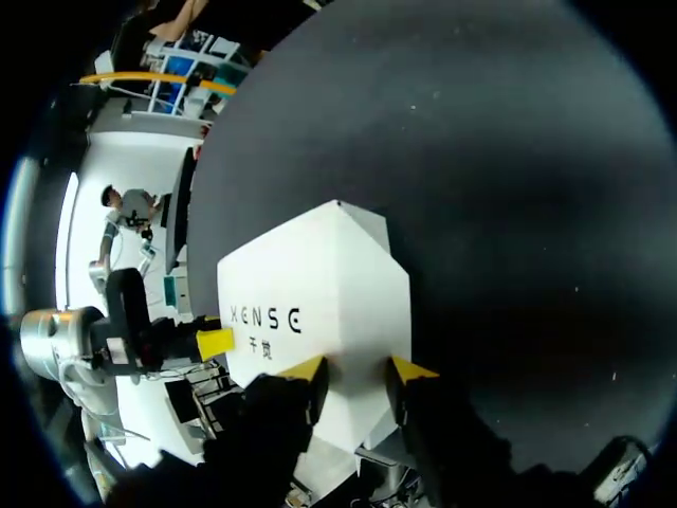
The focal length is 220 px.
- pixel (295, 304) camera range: 120 mm.
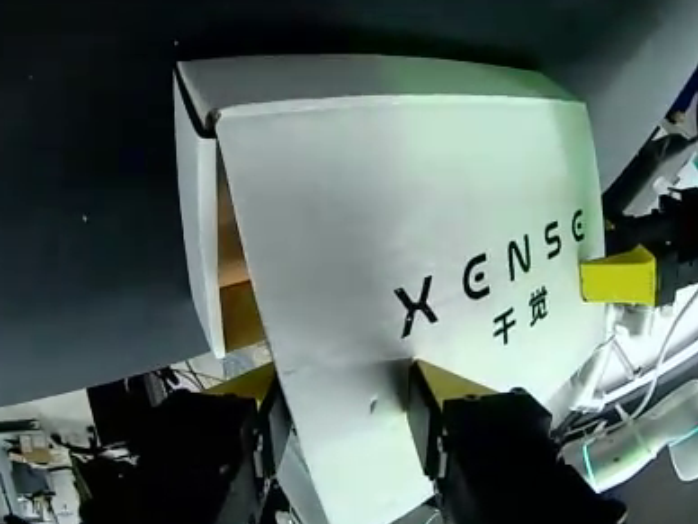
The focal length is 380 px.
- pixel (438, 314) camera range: 110 mm.
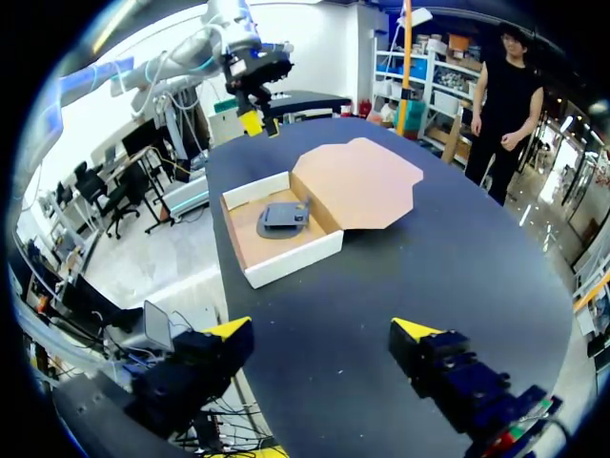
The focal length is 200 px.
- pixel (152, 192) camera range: 2017 mm.
